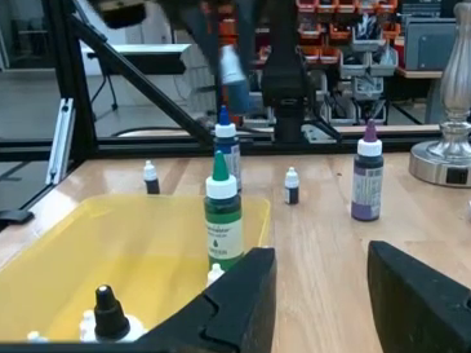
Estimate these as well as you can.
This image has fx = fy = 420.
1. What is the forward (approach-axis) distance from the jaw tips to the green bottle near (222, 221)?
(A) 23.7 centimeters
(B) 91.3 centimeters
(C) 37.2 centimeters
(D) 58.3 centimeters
(A) 23.7 centimeters
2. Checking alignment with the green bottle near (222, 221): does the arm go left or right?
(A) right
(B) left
(B) left
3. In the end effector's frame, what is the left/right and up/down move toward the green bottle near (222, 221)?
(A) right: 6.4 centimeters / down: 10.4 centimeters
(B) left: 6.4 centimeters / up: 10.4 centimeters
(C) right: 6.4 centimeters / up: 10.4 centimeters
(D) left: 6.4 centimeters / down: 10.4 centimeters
(D) left: 6.4 centimeters / down: 10.4 centimeters
